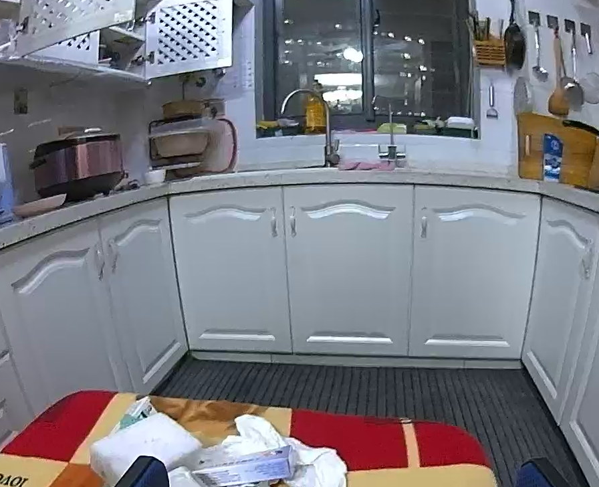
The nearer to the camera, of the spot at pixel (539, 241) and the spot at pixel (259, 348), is the spot at pixel (539, 241).
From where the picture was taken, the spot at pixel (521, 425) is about 1.1 meters away.
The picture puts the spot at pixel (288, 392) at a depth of 1.4 meters.
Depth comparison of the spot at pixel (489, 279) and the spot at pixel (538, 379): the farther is the spot at pixel (489, 279).
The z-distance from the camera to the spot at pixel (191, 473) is 0.3 meters.
